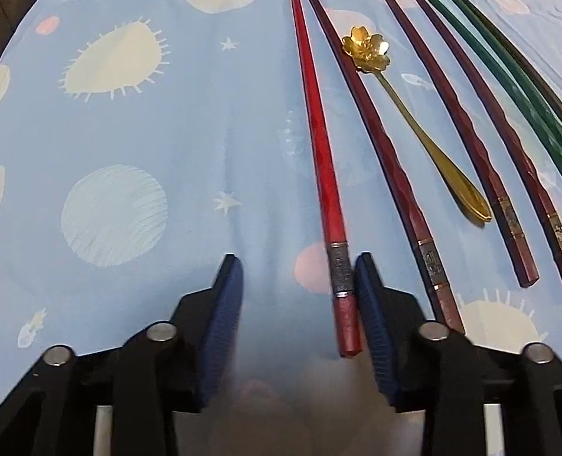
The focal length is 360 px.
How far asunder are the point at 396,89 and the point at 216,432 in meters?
0.168

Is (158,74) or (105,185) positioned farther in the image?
(158,74)

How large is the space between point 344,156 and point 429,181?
3.8cm

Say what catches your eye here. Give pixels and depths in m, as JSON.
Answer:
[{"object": "red chopstick", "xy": [316, 139], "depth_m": 0.150}]

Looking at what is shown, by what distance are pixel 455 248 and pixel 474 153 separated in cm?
4.9

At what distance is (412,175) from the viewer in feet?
0.473

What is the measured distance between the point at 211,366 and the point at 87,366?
3.1 cm

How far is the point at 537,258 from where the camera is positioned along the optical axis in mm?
126

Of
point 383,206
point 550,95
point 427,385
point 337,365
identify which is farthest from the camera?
point 550,95

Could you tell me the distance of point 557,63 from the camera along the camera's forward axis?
0.590 feet

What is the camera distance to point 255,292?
0.126 m

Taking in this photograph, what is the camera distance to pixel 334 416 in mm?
108

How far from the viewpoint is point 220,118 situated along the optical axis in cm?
15.6

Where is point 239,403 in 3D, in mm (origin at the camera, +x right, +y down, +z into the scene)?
(-14, 59, 111)

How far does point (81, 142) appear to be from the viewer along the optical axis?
0.496 feet

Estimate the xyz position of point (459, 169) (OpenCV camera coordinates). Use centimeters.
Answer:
(7.8, -2.3, 14.4)

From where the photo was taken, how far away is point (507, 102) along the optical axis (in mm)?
163
